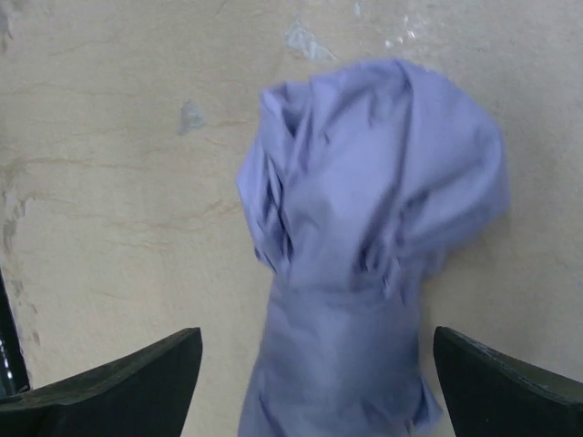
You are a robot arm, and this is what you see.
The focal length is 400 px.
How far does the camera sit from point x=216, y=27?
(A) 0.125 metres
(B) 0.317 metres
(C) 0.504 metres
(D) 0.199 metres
D
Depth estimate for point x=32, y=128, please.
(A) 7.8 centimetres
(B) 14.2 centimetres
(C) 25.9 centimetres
C
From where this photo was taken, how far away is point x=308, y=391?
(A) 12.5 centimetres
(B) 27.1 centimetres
A
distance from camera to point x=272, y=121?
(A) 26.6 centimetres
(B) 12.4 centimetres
B
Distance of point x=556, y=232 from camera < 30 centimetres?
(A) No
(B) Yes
B
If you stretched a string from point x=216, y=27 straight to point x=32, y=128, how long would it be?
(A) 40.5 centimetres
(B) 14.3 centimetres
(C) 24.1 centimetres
B
